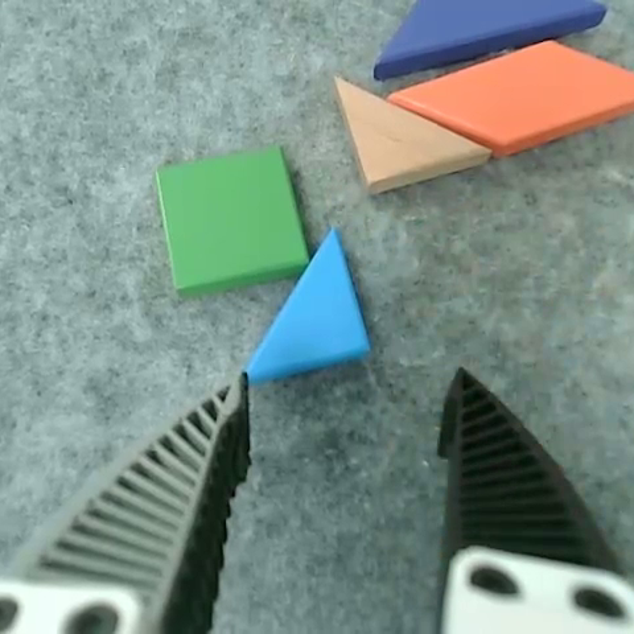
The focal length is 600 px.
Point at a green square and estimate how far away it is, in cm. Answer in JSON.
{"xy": [233, 227], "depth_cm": 14.0}
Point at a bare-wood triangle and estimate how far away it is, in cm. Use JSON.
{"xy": [403, 148], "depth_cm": 14.8}
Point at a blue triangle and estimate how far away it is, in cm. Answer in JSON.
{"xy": [317, 330], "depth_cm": 13.2}
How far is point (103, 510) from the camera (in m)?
0.086
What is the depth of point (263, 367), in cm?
13.1
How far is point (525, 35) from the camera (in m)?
0.163
